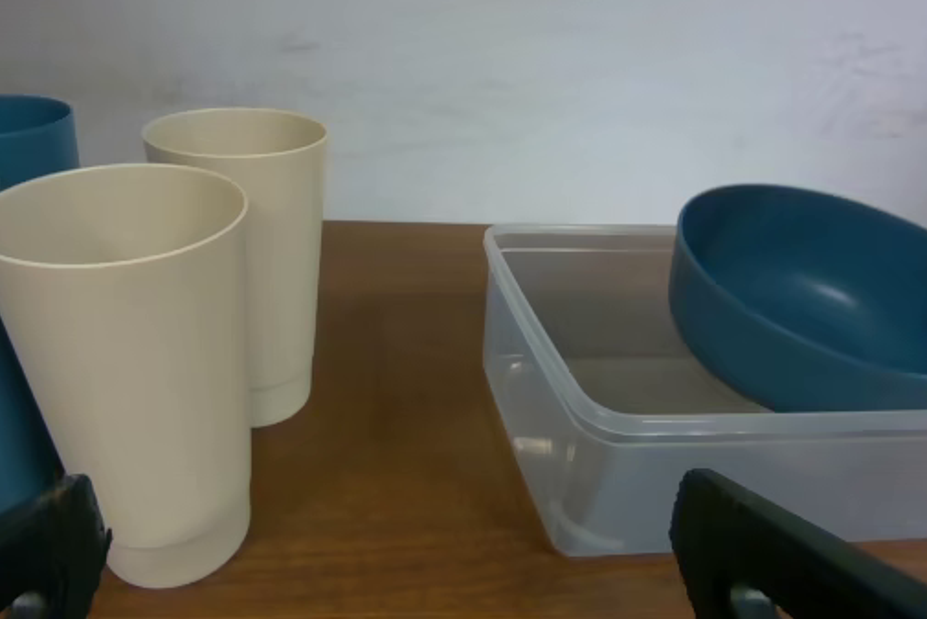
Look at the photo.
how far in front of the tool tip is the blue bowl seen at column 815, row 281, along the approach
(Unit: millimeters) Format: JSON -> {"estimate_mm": 266}
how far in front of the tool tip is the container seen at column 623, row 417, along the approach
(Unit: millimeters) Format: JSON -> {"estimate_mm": 118}
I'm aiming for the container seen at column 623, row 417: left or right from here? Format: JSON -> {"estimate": "right"}
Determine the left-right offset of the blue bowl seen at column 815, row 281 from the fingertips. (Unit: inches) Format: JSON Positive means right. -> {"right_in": 10}
